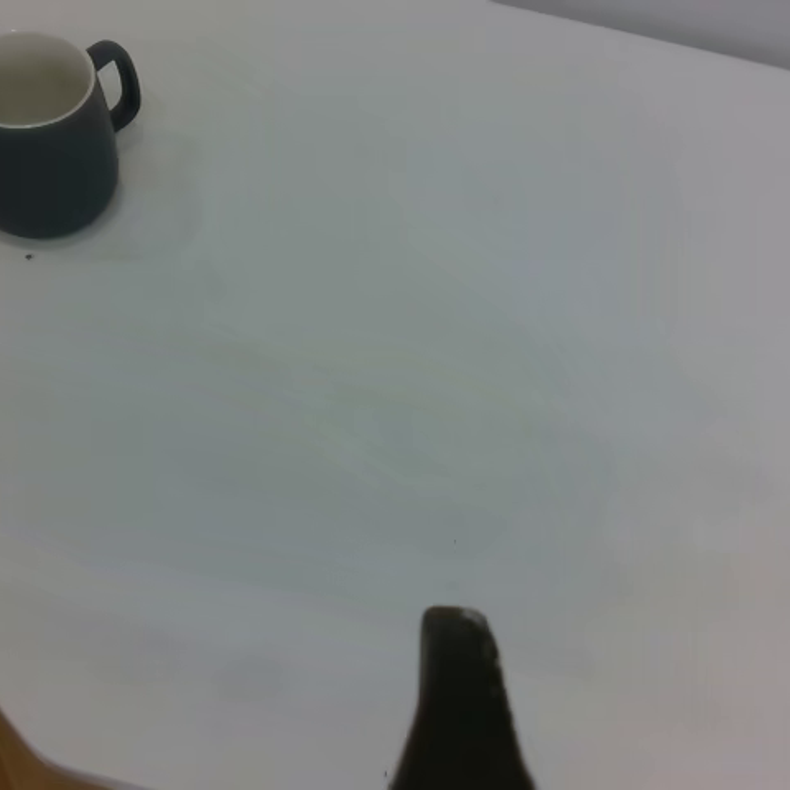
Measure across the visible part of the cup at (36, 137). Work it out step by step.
Physical span ~ 11.2 cm
Opposite edges: (25, 235), (49, 36)
Span in pixels = sqrt((49 - 25)**2 + (235 - 36)**2) = 200 px
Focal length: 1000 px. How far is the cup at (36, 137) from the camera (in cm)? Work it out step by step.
Distance from the camera = focal length * physical span / span in pixels = 1000 * 11.2 / 200 = 56.0 cm
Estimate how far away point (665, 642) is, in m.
0.49
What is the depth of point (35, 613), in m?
0.48
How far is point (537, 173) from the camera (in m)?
0.65
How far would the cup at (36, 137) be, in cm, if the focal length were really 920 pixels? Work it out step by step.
Distance from the camera = focal length * physical span / span in pixels = 920 * 11.2 / 200 = 51.5 cm
